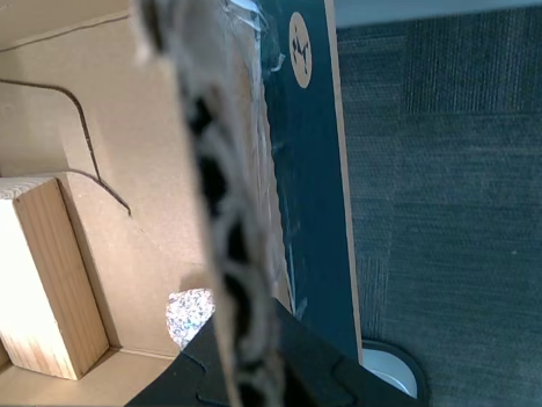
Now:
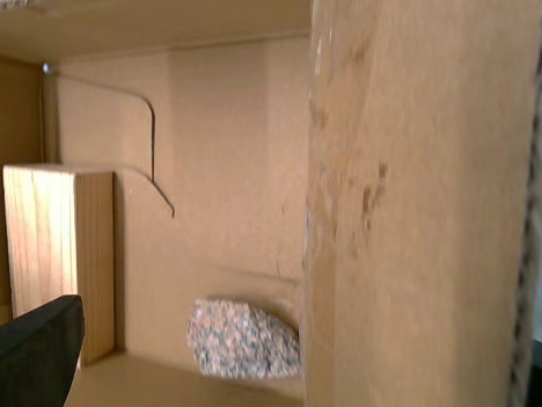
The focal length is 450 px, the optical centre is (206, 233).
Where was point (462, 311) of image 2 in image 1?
moved
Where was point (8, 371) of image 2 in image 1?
on the gripper
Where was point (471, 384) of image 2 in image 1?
on the gripper
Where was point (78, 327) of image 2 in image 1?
on the gripper
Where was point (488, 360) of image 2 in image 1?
on the gripper
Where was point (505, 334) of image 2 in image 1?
on the gripper
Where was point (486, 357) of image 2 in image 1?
on the gripper
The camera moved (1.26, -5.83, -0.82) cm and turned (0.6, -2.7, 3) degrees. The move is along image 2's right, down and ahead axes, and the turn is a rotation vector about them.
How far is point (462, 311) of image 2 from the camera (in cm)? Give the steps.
In image 1: it moved, so can't triangulate
Depth ≈ 6.5 cm
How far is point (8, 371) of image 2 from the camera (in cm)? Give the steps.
In image 1: it moves with the camera, so can't triangulate
Depth ≈ 7.3 cm
